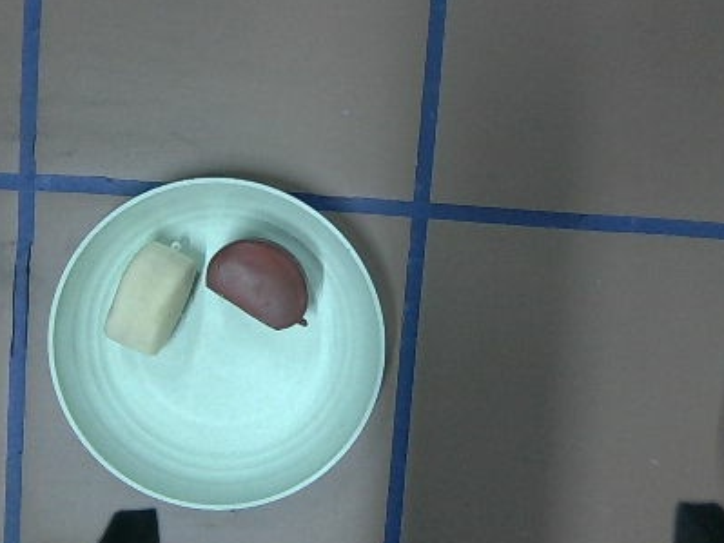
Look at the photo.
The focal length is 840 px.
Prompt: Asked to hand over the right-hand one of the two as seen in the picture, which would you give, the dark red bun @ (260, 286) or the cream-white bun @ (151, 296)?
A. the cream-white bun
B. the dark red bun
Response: B. the dark red bun

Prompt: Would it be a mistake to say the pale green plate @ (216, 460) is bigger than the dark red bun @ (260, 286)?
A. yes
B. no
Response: B. no

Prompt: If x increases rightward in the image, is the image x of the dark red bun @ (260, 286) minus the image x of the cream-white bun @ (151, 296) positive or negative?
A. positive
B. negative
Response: A. positive

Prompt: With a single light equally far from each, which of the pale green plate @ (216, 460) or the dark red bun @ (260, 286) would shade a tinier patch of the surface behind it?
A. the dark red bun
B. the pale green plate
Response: A. the dark red bun

